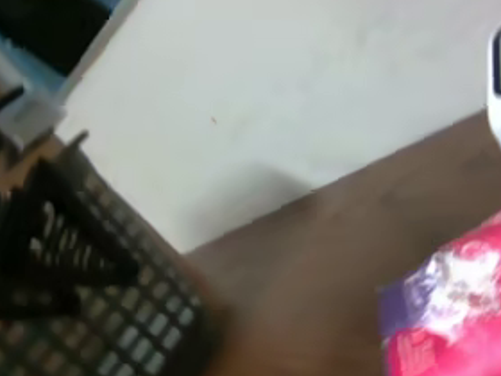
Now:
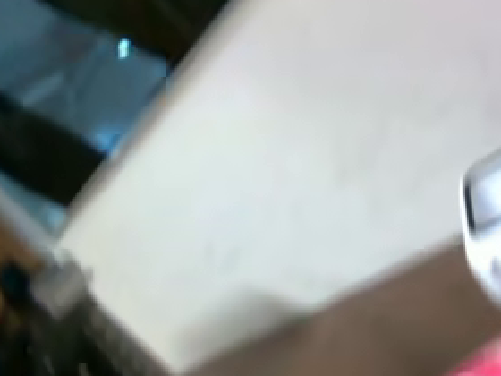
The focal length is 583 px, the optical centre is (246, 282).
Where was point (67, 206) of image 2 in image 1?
[68, 74]
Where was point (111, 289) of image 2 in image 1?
[112, 162]
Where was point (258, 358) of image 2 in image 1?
[262, 238]
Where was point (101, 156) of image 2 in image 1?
[104, 17]
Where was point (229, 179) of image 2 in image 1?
[238, 40]
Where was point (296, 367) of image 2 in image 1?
[299, 245]
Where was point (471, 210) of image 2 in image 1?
[499, 69]
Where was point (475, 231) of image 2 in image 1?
[500, 93]
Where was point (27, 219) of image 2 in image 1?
[28, 87]
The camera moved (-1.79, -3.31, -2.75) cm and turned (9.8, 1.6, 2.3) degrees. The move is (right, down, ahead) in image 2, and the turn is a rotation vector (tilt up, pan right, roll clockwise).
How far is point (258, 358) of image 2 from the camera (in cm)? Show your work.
Match in image 1: (262, 238)
Lens distortion: small
With the camera's turn undone = (262, 238) rotated by (-9.8, -1.6, -2.3) degrees = (246, 338)
Disparity in y = 338 − 358 = -20 px
Pixels from centre = 338 − 282 = 56 px
Depth = (focal length × move down − pixels from centre × move ahead) / disparity = (583 × (-3.31) − 56 × (-2.75)) / (-20) = (-1929.73 − (-154)) / (-20) = -1775.73 / (-20) = 88.8 cm
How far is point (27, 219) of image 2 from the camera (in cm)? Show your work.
Match in image 1: (28, 87)
Lens distortion: small
With the camera's turn undone = (28, 87) rotated by (-9.8, -1.6, -2.3) degrees = (13, 200)
Disparity in y = 200 − 219 = -19 px
Pixels from centre = 200 − 282 = -82 px
Depth = (focal length × move down − pixels from centre × move ahead) / disparity = (583 × (-3.31) − (-82) × (-2.75)) / (-19) = (-1929.73 − 225.5) / (-19) = -2155.23 / (-19) = 113.4 cm
